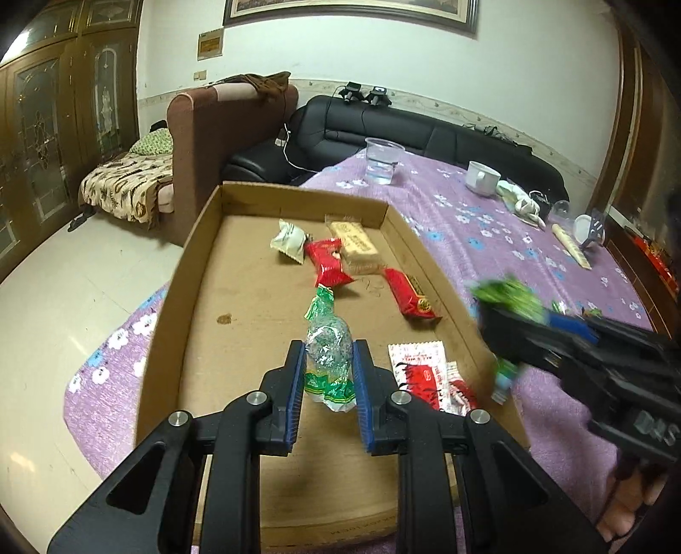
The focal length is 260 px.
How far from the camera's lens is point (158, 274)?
116.6 cm

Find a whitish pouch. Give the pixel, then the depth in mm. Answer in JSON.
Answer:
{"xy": [289, 240], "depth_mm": 215}

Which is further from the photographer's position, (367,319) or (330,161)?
(330,161)

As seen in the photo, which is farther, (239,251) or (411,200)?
(411,200)

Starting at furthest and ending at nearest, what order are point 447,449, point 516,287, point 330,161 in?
point 330,161
point 516,287
point 447,449

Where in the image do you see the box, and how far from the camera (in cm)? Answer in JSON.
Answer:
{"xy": [187, 272], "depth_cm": 15.7}

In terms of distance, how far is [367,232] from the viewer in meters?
0.290

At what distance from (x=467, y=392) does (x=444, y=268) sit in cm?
15.1

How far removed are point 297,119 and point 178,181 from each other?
82.4cm

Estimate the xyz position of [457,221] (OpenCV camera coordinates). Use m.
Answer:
(0.196, -0.088, 0.357)

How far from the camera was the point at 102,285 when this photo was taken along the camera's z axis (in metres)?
1.034

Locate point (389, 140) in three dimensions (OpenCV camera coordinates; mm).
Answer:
(343, -776, 1292)

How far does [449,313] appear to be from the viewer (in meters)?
0.188

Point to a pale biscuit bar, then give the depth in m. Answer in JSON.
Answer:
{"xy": [355, 247], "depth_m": 0.242}

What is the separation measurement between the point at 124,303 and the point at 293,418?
4.396 ft

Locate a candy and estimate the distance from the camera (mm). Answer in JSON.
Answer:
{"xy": [325, 341], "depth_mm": 120}

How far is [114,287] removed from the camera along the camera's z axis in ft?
3.415

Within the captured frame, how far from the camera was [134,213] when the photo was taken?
3.958ft

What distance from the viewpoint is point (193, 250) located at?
17.1 centimetres

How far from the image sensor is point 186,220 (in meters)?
1.197

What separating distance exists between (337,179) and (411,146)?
3.753ft
